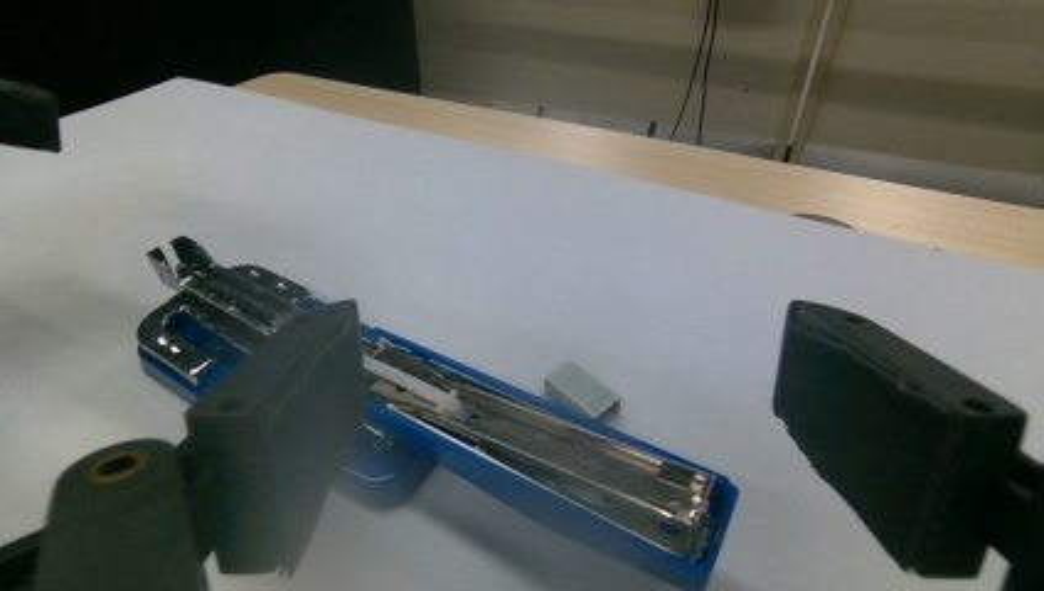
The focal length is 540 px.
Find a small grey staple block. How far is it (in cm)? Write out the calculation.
Position in the image: (582, 390)
Endpoints: (551, 373), (612, 414)
Size in the image = √((612 - 551)² + (414 - 373)²) = 73 px
Physical size ≈ 2.5 cm
Distance from the camera = focal length × physical size / size in the image = 540 × 2.5 / 73 = 18.5 cm
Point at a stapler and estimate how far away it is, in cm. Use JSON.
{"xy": [493, 432], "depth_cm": 13.6}
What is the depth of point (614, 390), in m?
0.186
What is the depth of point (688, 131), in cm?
133.3
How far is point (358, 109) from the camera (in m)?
0.463
